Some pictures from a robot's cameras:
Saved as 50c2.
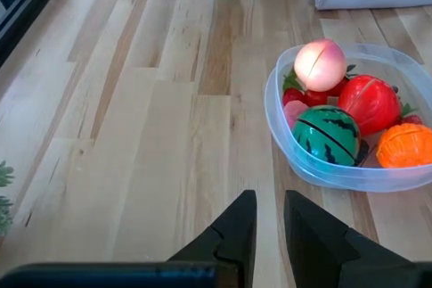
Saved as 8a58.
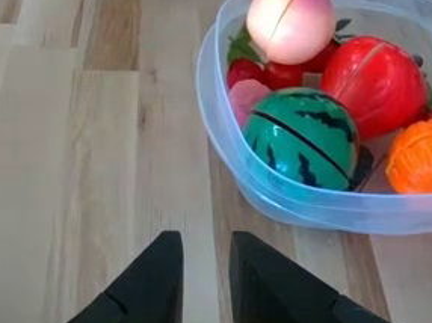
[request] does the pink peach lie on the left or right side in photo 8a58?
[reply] right
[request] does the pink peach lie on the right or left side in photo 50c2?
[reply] right
